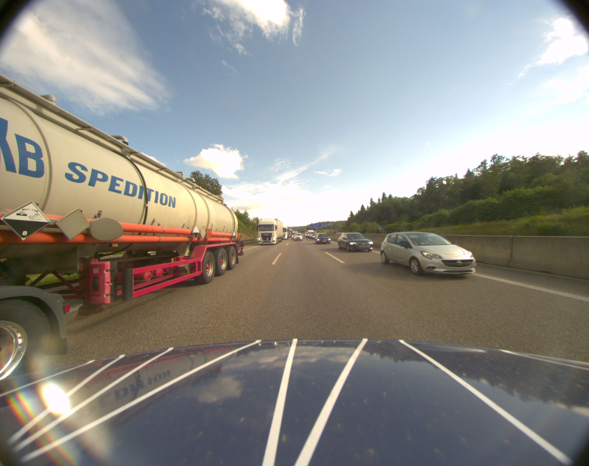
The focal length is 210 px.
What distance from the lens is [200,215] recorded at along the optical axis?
6608 mm

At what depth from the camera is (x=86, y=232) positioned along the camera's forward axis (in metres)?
2.89

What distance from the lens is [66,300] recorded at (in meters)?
3.33

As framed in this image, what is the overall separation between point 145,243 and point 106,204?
1.38 m

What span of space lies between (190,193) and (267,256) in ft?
29.7

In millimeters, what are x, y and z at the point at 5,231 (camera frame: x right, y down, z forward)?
(-2927, -41, 2084)

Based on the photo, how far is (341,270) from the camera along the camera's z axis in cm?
899

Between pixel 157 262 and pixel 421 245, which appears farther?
pixel 421 245

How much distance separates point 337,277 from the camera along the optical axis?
7634 mm

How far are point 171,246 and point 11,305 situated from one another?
2909mm

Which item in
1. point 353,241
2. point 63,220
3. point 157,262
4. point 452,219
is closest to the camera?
point 63,220

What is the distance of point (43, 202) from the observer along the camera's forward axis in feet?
8.20

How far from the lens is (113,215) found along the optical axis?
138 inches

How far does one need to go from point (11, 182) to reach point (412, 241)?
11.2 metres

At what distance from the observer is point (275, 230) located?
96.2ft

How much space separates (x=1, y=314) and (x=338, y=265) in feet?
31.1

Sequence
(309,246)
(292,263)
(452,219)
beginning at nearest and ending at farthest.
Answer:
(292,263)
(309,246)
(452,219)

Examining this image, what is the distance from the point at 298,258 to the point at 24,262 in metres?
11.3

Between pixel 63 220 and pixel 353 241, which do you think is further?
pixel 353 241

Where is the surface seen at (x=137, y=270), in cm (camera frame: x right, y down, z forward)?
(-460, 101, 602)

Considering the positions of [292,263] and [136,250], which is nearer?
[136,250]

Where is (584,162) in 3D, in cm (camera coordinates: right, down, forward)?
(6593, -1669, 4729)

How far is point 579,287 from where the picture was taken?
18.0 ft
